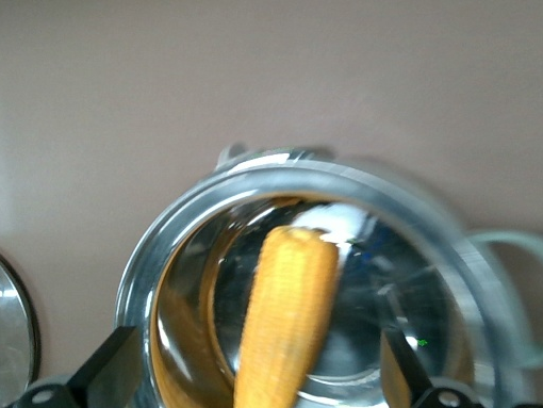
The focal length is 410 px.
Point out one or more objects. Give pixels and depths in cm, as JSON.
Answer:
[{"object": "corn", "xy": [285, 320], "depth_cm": 27.4}, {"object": "pot", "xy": [266, 178], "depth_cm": 25.2}]

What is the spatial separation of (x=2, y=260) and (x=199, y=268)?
0.319 meters

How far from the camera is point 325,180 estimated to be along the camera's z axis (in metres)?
0.241

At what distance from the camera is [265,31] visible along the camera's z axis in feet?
1.219

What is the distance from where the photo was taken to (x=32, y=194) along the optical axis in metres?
0.480

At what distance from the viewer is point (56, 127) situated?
46.2 centimetres

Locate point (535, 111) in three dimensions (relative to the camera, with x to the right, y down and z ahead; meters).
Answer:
(0.202, -0.071, 0.302)

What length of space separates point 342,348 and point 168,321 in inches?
5.26

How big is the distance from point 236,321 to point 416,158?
0.655 feet

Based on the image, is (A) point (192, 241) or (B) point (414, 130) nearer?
(A) point (192, 241)

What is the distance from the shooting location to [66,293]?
0.471 meters

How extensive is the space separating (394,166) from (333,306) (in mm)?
125

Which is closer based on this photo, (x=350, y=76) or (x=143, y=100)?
(x=350, y=76)

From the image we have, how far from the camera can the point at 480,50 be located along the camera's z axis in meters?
0.312

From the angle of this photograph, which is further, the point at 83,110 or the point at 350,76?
the point at 83,110

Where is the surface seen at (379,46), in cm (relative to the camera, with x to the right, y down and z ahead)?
(9.1, -13.3, 33.8)

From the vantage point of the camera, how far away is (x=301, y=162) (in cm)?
24.6

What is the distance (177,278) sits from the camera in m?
0.297
